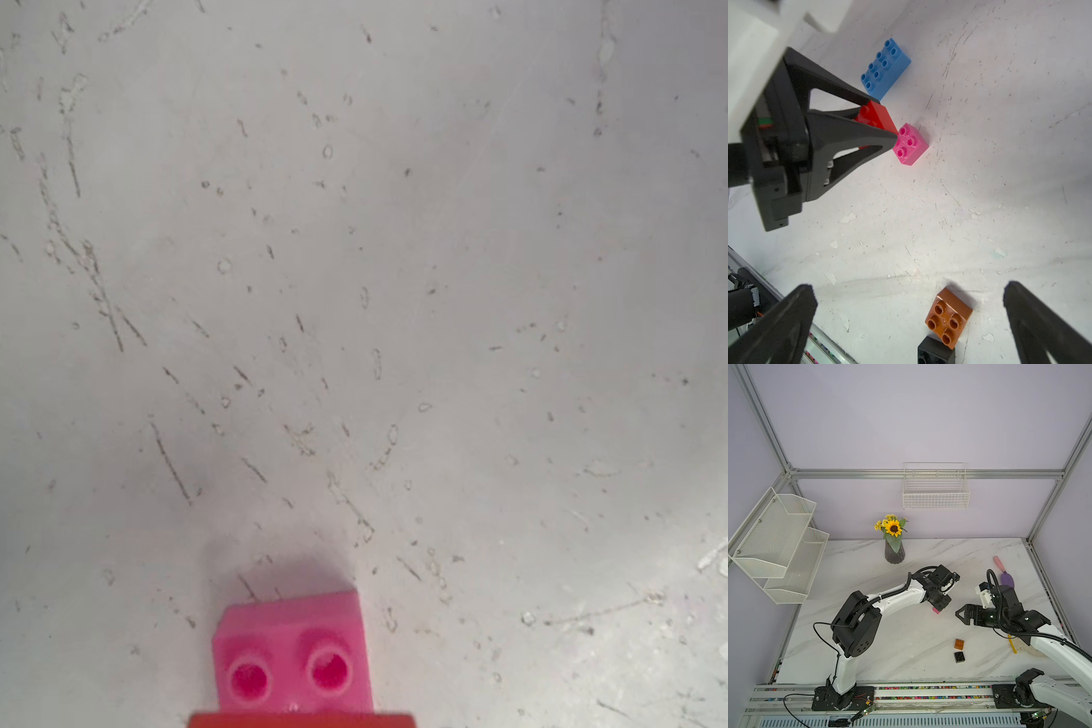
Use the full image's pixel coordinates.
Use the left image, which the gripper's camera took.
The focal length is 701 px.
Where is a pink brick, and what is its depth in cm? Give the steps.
Location: (292, 654)
Edge pixels: (215, 667), (366, 649)
Size in pixels = √((366 - 215)² + (667 - 649)²) = 152 px
Physical size ≈ 3.1 cm
Depth = focal length × physical size / size in pixels = 701 × 3.1 / 152 = 14.3 cm
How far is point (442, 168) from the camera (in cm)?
16.0
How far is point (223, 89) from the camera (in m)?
0.162
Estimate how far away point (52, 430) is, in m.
0.163
